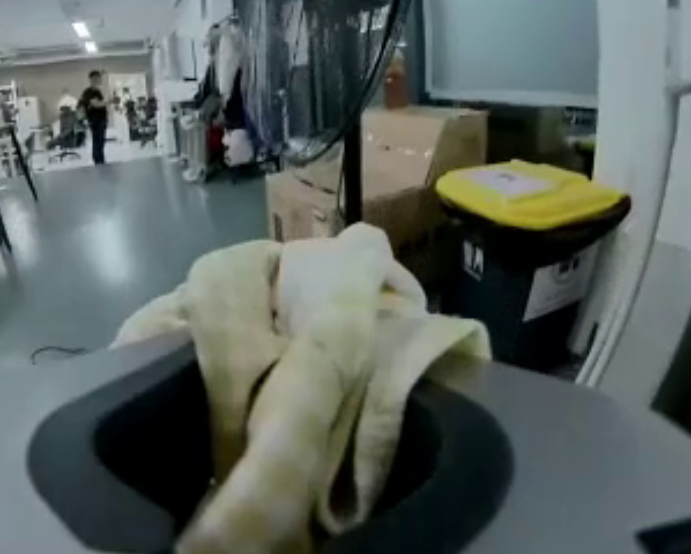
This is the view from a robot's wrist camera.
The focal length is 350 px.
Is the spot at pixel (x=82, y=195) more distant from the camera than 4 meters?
No.
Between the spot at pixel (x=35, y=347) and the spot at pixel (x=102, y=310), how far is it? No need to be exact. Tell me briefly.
About 0.3 meters.
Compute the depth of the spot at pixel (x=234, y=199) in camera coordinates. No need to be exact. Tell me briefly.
About 2.5 meters.
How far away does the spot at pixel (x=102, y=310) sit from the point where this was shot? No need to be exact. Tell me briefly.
Estimated at 1.2 meters.
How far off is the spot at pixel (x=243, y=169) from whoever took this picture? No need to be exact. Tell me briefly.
Roughly 3.1 meters.
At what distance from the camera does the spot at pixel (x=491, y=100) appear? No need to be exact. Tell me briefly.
Roughly 1.4 meters from the viewpoint.
